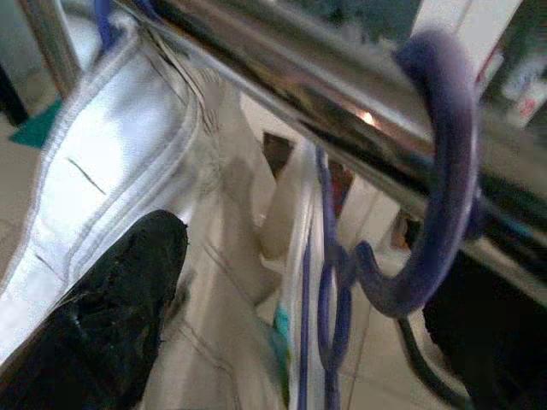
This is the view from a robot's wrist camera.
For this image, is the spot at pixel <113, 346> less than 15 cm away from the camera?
yes
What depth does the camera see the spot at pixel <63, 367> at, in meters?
about 0.057 m
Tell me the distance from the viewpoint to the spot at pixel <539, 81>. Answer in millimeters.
about 607 mm
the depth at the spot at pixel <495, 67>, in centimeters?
about 61.4 cm
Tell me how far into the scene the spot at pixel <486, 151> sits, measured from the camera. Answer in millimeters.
about 63 mm
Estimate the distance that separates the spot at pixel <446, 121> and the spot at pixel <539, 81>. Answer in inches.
about 28.6 in
